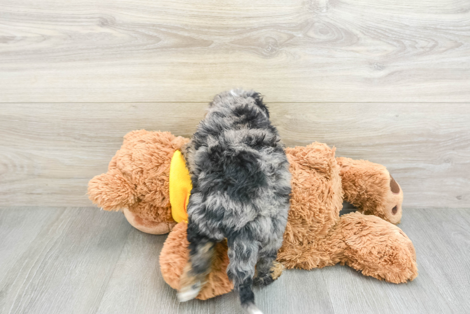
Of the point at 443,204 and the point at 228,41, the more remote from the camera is the point at 443,204.
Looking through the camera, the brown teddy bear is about 28.9 inches away.
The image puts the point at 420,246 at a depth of 32.2 inches.
